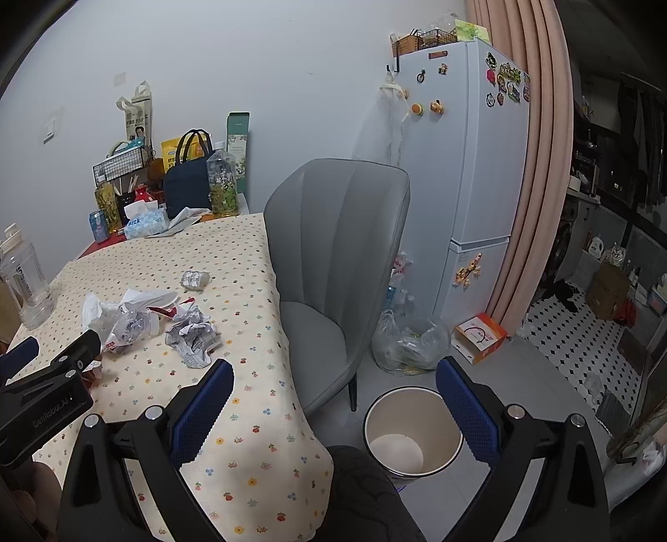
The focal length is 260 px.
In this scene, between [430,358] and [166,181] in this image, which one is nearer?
[166,181]

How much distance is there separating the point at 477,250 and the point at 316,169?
76.4 cm

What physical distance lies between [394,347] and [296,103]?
118.3cm

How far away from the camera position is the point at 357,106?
1.02 m

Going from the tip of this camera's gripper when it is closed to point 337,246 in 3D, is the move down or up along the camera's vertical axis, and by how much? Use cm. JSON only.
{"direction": "up", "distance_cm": 14.7}

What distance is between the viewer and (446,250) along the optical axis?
1.01m

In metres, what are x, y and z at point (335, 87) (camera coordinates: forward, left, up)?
(0.934, -0.011, 0.929)

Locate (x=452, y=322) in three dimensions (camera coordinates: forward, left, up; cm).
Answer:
(121.7, -61.8, -18.8)

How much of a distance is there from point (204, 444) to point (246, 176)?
1.11 metres

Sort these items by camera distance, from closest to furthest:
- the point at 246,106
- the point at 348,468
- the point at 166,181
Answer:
the point at 348,468
the point at 166,181
the point at 246,106

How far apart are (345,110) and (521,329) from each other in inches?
64.97

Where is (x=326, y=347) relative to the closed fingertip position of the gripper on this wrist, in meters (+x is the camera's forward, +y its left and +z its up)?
(0.562, 0.019, -0.132)

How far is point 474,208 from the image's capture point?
86.3 cm

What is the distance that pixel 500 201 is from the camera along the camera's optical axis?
3.000 ft

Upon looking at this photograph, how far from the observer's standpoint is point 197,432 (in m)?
0.07

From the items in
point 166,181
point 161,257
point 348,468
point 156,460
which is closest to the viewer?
point 156,460

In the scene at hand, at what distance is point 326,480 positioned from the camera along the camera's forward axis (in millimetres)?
202

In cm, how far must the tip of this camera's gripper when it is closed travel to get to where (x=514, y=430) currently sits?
9.3

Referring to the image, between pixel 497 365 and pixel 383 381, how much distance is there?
645 millimetres

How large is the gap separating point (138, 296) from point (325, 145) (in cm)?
105.6

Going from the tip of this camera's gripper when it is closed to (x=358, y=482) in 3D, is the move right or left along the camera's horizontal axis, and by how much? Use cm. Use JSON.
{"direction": "right", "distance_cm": 3.7}

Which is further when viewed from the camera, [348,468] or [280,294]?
[280,294]

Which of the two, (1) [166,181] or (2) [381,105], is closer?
(1) [166,181]

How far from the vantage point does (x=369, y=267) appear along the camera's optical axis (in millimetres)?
574

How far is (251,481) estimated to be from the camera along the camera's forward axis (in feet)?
0.52

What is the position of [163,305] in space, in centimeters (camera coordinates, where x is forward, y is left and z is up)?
(32.5, 25.6, -2.9)

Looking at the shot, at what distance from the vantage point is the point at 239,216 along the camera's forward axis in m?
0.67
